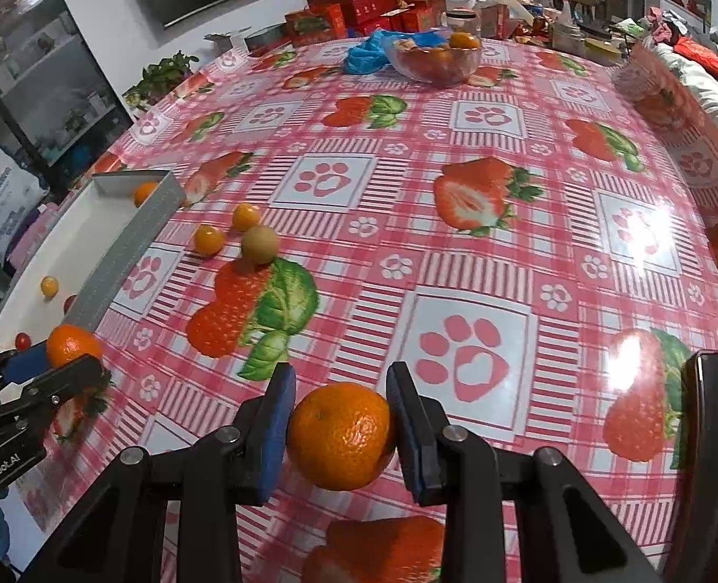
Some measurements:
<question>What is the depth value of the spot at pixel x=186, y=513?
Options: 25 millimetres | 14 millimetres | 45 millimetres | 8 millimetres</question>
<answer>45 millimetres</answer>
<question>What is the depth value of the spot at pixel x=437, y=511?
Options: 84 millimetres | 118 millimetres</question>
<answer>118 millimetres</answer>
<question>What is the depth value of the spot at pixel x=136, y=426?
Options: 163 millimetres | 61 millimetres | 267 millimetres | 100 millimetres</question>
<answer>163 millimetres</answer>
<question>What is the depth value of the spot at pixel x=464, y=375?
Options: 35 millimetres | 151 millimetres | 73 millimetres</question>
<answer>151 millimetres</answer>
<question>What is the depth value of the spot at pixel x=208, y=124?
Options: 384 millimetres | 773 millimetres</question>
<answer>384 millimetres</answer>
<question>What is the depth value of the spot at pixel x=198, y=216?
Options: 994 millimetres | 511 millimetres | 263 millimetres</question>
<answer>263 millimetres</answer>
